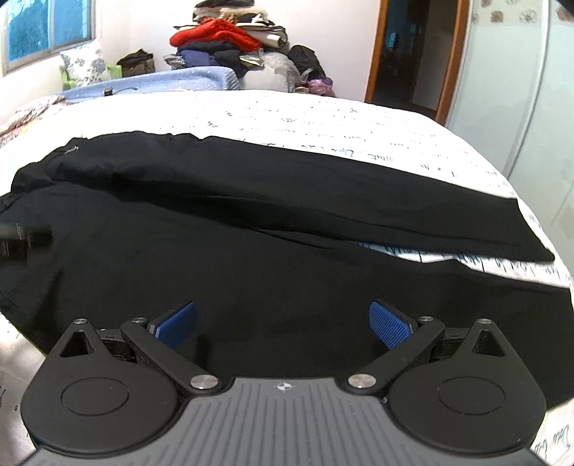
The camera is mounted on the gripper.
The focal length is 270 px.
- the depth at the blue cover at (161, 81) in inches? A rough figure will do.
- 40 in.
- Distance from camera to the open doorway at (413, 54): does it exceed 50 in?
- Yes.
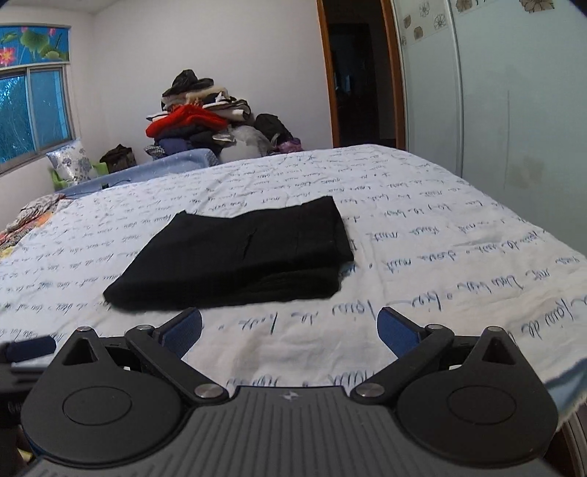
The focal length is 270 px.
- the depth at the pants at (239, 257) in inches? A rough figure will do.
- 12 in.
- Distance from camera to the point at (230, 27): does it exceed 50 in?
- Yes.
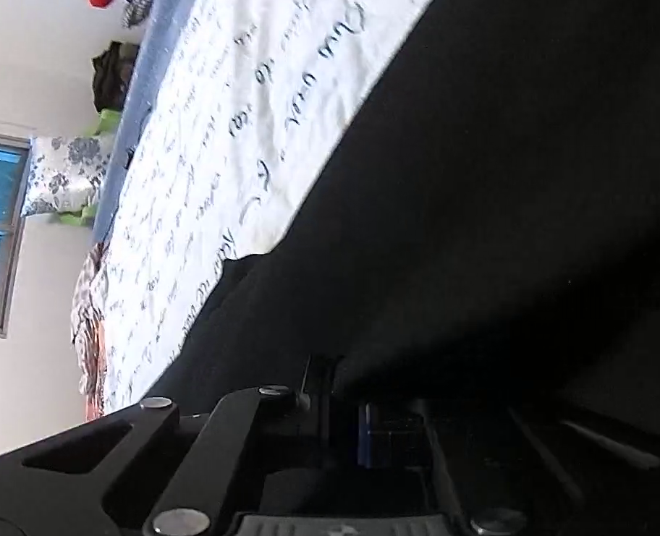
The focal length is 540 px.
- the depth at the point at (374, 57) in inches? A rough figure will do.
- 8 in.
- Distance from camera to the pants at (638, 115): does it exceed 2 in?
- Yes.
